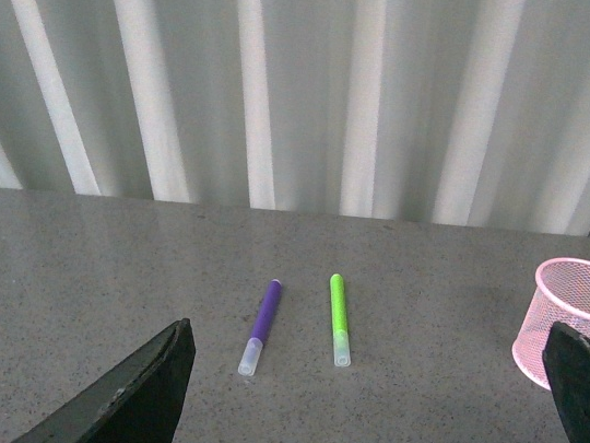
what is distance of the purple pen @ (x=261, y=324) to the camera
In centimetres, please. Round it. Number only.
45

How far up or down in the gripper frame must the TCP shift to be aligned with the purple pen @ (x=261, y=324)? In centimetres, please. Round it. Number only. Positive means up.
-23

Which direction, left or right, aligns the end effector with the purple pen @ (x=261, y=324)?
left

